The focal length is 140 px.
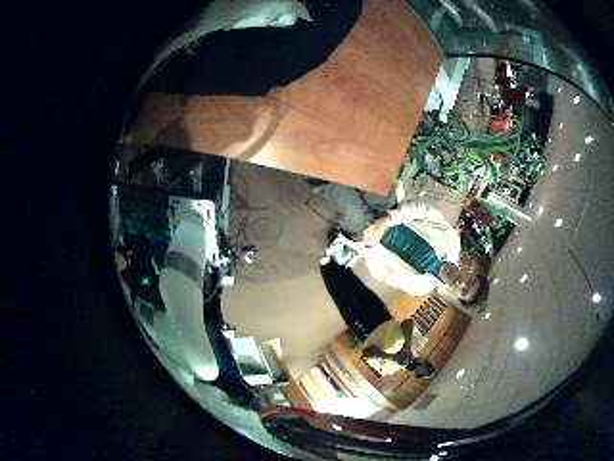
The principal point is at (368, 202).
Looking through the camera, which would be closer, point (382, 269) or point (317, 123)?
point (317, 123)

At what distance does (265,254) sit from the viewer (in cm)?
104.2

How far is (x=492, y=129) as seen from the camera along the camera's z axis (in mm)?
3140

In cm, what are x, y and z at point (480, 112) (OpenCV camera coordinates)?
(269.9, -217.9, 251.3)

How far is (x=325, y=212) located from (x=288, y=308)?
1.487m

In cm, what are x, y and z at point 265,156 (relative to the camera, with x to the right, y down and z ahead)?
(-18.9, -8.5, 22.2)

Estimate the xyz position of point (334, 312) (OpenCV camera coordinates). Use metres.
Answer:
(-0.634, 2.055, 2.268)

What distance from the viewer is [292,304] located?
1.494 m

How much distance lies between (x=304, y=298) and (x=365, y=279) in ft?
3.509

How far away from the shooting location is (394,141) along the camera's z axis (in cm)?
40.0

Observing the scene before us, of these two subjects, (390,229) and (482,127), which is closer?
(390,229)

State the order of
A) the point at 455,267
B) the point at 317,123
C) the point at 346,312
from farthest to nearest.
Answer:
the point at 346,312, the point at 455,267, the point at 317,123

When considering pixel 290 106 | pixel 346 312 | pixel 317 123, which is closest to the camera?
pixel 290 106

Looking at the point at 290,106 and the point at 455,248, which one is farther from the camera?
the point at 455,248

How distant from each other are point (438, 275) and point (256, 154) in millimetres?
948

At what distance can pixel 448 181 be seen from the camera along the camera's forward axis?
913mm

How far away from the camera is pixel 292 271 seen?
129.6cm

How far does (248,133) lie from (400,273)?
87.7 centimetres

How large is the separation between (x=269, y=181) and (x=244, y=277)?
3.161 ft

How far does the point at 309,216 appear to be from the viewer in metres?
1.180

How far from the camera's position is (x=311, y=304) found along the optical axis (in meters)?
1.733

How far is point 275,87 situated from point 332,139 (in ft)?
0.509

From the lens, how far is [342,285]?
4.006 feet
